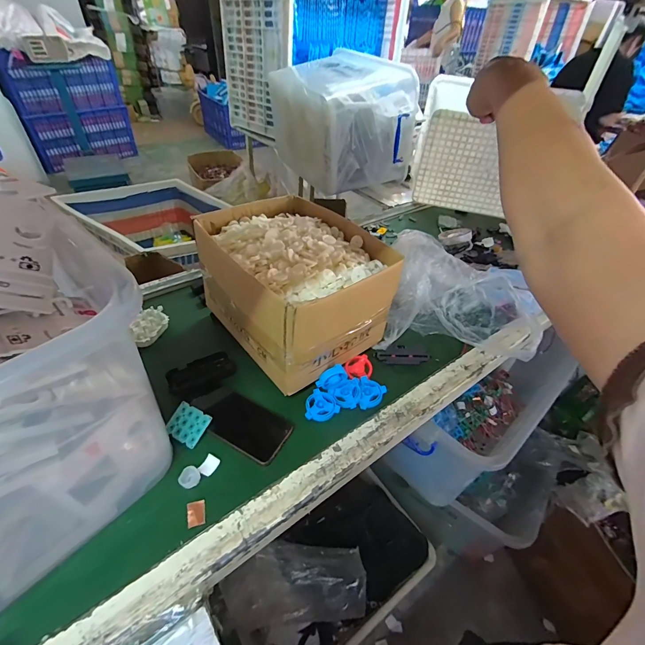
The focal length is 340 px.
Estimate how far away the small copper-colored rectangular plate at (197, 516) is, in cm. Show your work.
Edges: (195, 501), (196, 527)
Actual size: about 3.4 cm
Apparent size = sqrt((196 - 195)^2 + (527 - 501)^2) = 26 px
Depth = focal length * actual size / apparent size = 340 * 3.4 / 26 = 44.5 cm
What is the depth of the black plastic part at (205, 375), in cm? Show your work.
Edges: (169, 390), (235, 363)
Actual size: about 12.1 cm
Apparent size = sqrt((235 - 169)^2 + (390 - 363)^2) = 71 px
Depth = focal length * actual size / apparent size = 340 * 12.1 / 71 = 57.9 cm
